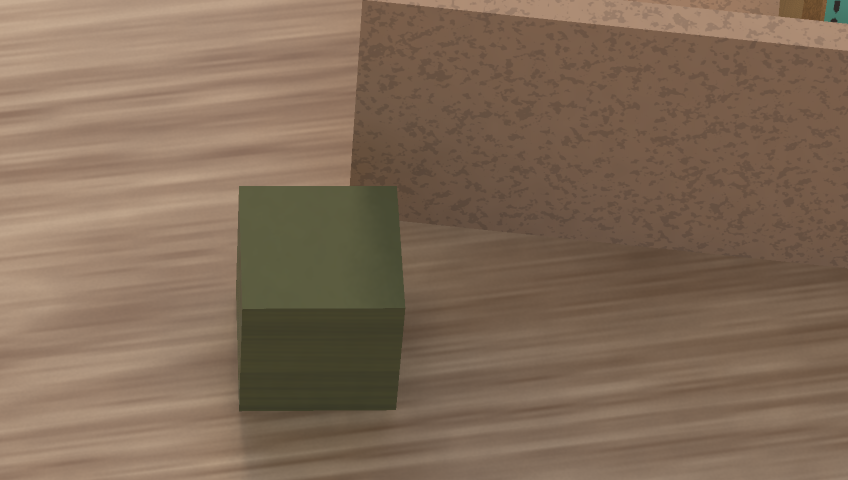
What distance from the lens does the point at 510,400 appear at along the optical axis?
762mm

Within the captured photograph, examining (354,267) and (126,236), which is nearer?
(354,267)

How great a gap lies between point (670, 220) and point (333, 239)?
0.307 ft

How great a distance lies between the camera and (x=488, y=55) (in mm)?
751

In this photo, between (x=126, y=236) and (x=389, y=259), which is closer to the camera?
(x=389, y=259)

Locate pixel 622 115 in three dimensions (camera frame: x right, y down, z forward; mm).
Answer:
(47, -29, 762)

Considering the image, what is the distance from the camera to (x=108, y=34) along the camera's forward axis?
2.731ft

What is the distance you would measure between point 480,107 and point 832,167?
8.5 centimetres

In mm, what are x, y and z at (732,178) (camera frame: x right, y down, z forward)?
(74, -15, 775)

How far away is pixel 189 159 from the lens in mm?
806

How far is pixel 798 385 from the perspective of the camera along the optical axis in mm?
771

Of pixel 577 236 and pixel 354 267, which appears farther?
pixel 577 236

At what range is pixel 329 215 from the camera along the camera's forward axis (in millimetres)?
746

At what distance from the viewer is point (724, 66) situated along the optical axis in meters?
0.747

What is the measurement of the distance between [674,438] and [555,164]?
0.238 feet

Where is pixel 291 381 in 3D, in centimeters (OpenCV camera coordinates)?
(-3.1, 3.3, 74.8)

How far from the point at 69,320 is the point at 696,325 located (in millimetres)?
151

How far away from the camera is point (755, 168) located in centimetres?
77.2

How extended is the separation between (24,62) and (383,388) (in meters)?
0.142

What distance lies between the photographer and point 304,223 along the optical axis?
0.744 m
